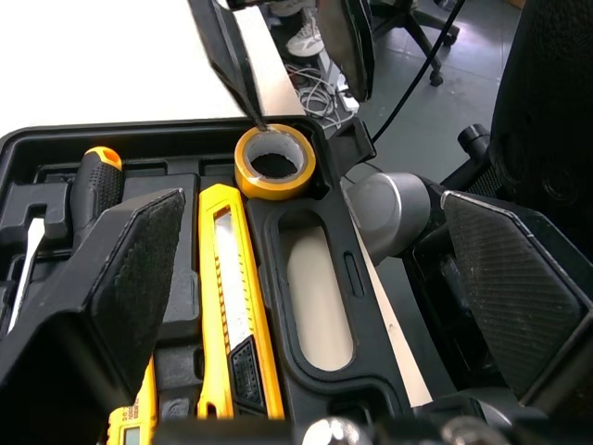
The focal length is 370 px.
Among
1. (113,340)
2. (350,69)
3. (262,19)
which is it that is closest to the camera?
(113,340)

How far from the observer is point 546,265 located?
0.063 meters

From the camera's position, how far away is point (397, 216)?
15.70 inches

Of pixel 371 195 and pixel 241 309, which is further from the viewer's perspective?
pixel 371 195

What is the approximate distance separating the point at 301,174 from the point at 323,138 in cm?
4.4

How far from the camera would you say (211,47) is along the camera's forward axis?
0.575 feet

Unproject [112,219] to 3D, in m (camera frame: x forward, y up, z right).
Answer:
(0.070, 0.000, -0.036)

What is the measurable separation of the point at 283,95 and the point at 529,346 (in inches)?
10.75

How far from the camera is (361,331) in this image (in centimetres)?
17.4

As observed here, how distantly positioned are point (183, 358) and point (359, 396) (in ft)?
0.269

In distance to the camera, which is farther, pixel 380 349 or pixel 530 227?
pixel 380 349

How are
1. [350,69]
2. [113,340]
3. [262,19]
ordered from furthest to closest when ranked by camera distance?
[262,19] > [350,69] > [113,340]

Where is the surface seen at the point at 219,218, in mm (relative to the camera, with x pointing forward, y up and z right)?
(210, 1, -44)

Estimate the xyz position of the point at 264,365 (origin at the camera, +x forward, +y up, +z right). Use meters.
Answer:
(0.163, -0.066, -0.014)

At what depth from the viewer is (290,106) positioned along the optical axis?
292 millimetres

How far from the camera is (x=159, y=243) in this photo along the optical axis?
81mm

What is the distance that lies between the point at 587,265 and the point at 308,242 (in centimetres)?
15.7

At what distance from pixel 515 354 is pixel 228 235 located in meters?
0.156

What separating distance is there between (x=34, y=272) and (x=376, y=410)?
174 mm

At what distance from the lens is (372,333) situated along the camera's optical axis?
6.86 inches

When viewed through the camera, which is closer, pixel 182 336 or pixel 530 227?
pixel 530 227

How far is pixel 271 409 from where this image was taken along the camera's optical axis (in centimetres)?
15.3

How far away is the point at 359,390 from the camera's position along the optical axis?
0.162 m
